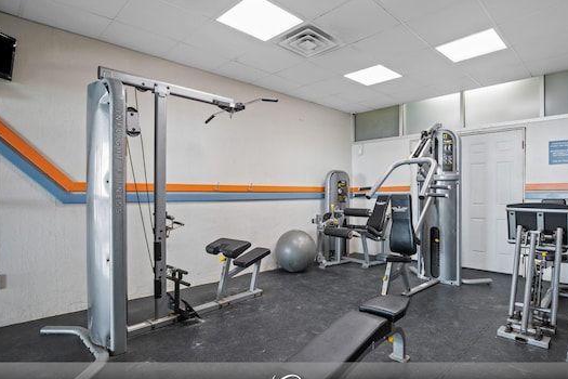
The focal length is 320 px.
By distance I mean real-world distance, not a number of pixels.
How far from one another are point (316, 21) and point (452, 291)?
10.9 feet

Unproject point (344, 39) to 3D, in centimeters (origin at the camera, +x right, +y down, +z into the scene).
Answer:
(64, -157, 330)

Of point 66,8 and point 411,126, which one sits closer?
point 66,8

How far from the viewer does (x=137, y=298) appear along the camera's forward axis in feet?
11.9

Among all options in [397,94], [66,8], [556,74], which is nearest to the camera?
[66,8]

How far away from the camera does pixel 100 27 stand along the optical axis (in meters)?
3.19

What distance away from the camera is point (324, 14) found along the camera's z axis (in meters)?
2.84

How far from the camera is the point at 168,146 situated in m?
3.86

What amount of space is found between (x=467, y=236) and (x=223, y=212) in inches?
146

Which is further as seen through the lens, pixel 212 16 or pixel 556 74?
pixel 556 74

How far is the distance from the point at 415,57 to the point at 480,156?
6.50 feet

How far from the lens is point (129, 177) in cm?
366

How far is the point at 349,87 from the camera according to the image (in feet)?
15.5

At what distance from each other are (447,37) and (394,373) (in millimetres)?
3137

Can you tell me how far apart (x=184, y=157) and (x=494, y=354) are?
3.67m

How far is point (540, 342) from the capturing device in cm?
223

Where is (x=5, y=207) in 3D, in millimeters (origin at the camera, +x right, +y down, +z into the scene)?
(-2447, 162, 2979)

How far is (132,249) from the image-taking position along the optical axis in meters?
3.61

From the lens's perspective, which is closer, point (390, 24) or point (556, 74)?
point (390, 24)

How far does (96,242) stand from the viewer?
2.39m

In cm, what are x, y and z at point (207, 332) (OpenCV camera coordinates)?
(-64, 121, 268)

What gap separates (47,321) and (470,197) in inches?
212

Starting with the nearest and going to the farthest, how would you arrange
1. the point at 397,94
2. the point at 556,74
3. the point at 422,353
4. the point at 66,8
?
the point at 422,353 < the point at 66,8 < the point at 556,74 < the point at 397,94
